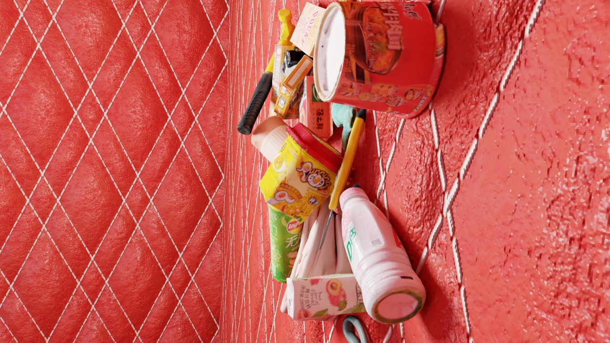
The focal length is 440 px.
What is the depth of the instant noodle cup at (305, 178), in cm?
69.8
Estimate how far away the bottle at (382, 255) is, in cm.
54.4
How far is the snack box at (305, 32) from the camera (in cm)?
82.7
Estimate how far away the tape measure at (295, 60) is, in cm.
88.3
